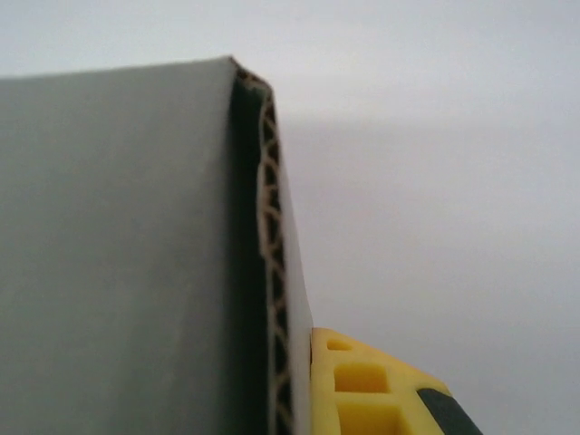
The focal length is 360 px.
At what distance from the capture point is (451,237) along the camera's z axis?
0.248 meters

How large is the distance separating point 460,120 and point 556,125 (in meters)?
0.075

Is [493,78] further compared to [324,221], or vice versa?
[493,78]

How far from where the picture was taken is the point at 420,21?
35.8cm

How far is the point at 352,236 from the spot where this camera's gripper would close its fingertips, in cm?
16.8

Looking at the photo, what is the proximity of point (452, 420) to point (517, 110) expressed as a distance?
317 mm

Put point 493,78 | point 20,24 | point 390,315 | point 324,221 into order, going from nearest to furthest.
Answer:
point 390,315, point 324,221, point 493,78, point 20,24

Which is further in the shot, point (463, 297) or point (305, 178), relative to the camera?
point (305, 178)

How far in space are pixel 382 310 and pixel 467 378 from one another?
0.061 m

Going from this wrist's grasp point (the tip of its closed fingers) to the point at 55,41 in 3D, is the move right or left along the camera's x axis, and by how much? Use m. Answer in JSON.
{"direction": "left", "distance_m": 0.266}

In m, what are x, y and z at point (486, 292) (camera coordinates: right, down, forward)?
(0.127, 0.049, 0.229)

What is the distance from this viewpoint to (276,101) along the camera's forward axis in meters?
0.322

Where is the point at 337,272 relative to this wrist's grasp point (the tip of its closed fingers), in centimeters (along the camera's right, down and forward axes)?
(3.0, 0.2, 15.0)

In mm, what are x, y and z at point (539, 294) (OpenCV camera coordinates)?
(159, 50, 226)

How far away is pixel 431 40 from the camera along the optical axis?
1.128ft

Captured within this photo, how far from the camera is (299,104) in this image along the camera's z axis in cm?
31.8

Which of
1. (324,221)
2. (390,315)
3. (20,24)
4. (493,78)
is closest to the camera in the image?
(390,315)

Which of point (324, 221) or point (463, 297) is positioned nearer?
point (463, 297)

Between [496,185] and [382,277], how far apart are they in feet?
0.380

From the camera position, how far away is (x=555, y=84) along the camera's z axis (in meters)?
0.305

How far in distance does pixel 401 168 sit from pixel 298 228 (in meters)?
0.095

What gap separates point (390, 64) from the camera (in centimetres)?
33.3

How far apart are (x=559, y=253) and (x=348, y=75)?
223 mm

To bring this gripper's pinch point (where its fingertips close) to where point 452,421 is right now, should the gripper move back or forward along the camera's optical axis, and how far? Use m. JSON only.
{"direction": "back", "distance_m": 0.039}

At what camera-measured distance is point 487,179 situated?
26.7 centimetres

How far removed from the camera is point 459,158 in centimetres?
27.9

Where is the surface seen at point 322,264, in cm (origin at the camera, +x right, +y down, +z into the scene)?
(2.1, 3.3, 24.8)
